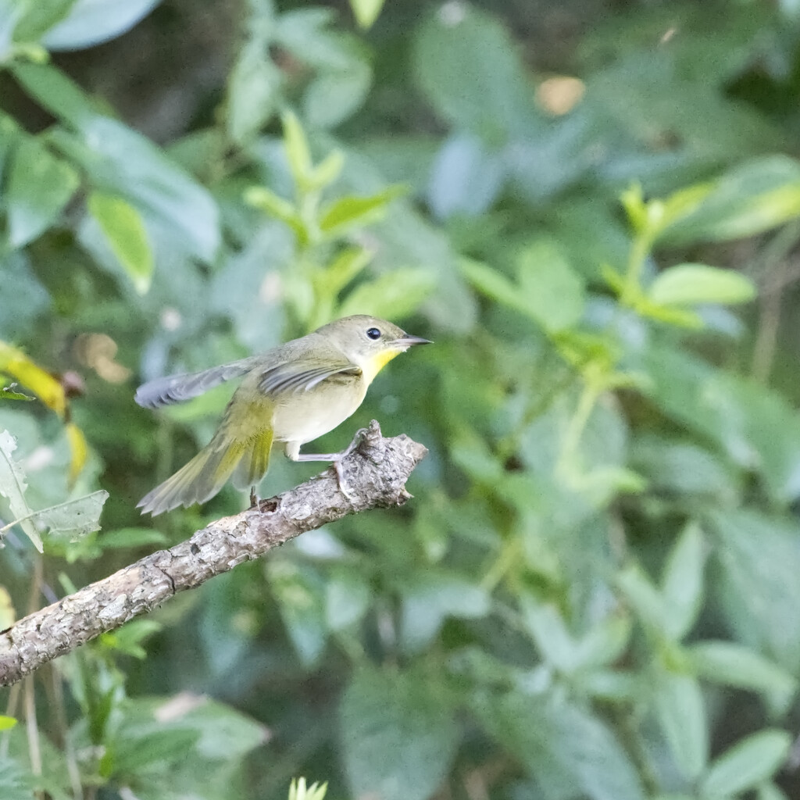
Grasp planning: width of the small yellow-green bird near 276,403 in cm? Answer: 3.7 centimeters.
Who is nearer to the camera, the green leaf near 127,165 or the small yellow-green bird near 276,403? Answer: The small yellow-green bird.
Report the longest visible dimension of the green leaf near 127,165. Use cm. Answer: 10.9 centimeters.
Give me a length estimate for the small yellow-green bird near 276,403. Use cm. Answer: 10.1 centimeters.
